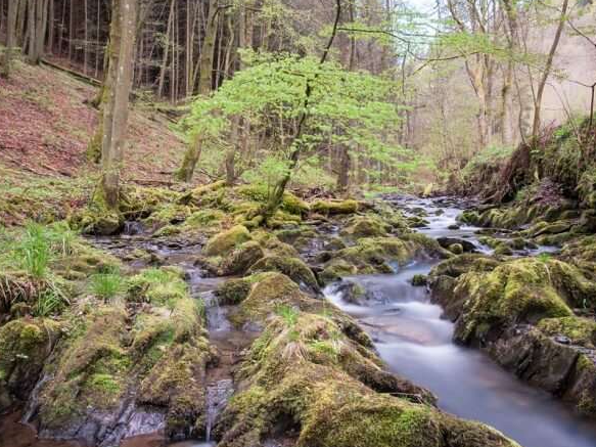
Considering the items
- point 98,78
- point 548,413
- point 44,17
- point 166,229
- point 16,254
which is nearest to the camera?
point 548,413

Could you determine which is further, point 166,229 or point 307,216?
point 307,216

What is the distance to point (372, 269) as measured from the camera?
902 cm

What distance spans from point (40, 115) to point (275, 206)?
483 inches

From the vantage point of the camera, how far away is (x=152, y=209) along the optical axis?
13.2 m

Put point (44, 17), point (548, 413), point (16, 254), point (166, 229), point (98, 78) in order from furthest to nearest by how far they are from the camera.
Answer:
point (98, 78) > point (44, 17) > point (166, 229) > point (16, 254) > point (548, 413)

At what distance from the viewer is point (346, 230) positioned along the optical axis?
12.2m

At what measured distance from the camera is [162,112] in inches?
1251

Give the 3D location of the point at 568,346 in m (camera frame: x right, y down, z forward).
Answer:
(2.59, 1.17, 4.54)

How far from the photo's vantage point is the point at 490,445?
9.51 feet

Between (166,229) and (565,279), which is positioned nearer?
(565,279)

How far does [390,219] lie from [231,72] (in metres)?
27.2

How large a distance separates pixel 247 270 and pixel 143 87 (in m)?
30.1

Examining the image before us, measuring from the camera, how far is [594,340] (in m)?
4.69

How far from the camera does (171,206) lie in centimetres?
1371

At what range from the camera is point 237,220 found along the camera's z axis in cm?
1234

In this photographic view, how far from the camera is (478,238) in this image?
455 inches

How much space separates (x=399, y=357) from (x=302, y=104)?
6.18 meters

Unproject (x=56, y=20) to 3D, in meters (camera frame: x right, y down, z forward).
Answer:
(-20.77, -17.42, 40.95)

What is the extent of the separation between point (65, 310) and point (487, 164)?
1869 centimetres

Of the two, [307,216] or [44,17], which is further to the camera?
[44,17]

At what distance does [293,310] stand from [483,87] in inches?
876

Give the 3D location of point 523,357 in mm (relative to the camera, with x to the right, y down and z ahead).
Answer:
(2332, 1383, 4898)
